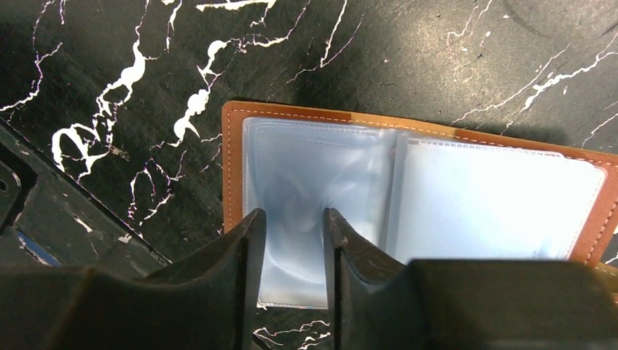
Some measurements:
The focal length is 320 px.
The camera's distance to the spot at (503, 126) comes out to 5.1 inches.
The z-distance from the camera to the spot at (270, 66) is 5.4 inches.
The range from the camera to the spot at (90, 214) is 7.4 inches.
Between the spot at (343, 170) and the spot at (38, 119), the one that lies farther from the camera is the spot at (38, 119).
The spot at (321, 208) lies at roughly 5.8 inches from the camera.
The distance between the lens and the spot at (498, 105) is 5.0 inches.
